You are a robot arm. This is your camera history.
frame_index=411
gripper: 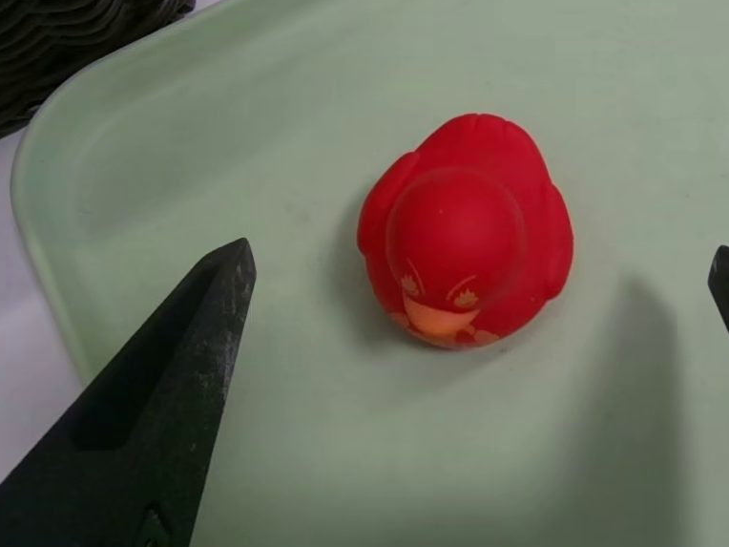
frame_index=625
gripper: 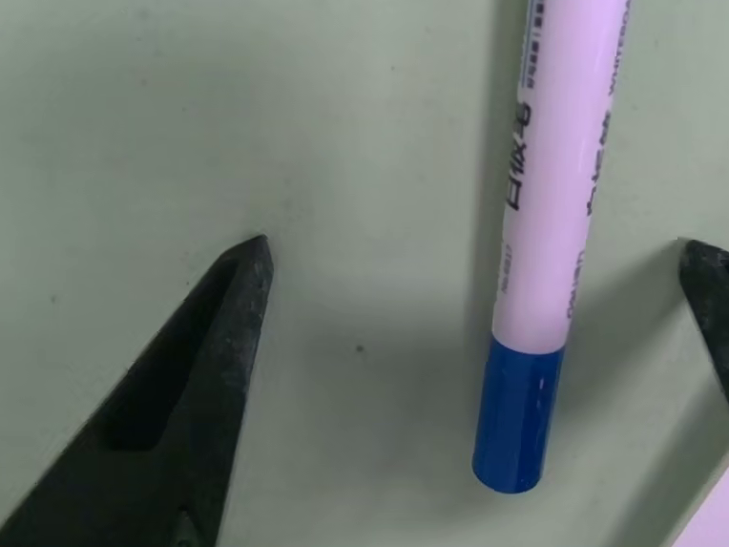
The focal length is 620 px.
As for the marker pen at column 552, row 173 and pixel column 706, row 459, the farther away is pixel column 706, row 459.
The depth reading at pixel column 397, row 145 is 0.114m.
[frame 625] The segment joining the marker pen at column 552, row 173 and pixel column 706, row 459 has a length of 0.084m.
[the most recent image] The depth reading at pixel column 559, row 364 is 0.120m.
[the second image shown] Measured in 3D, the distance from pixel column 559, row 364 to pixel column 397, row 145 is 0.053m.
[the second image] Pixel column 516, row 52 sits 0.105m from the camera.
